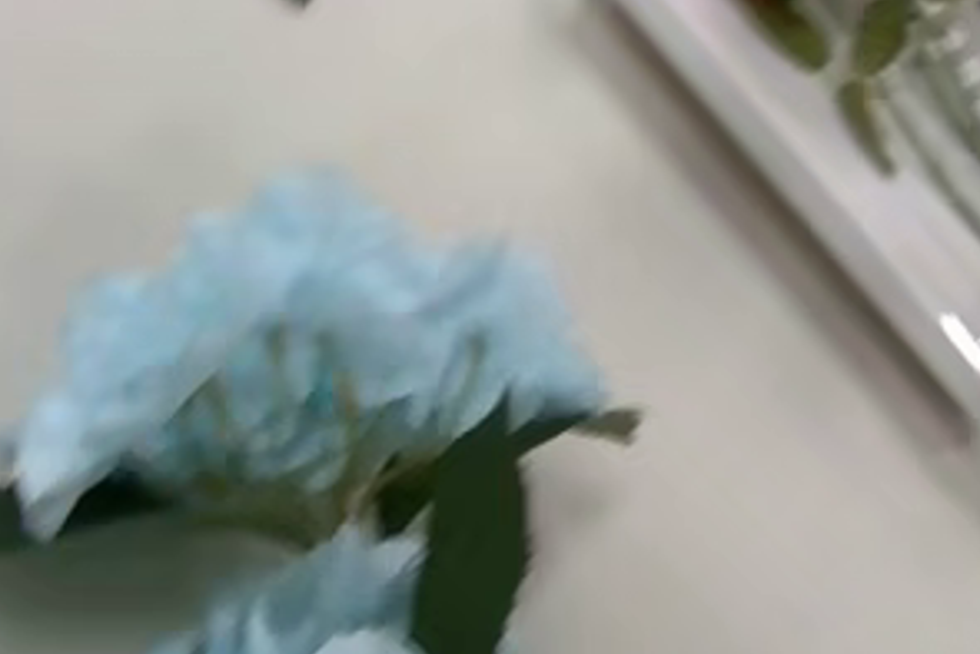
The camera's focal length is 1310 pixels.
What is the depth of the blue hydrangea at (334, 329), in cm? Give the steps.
Actual size ≈ 14.5 cm
Endpoints: (22, 432), (533, 264)
Apparent size = sqrt((533 - 22)^2 + (432 - 264)^2) = 538 px
Depth = focal length * actual size / apparent size = 1310 * 14.5 / 538 = 35.3 cm
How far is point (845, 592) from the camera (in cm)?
56.6
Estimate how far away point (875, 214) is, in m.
0.712
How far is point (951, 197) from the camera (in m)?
0.773
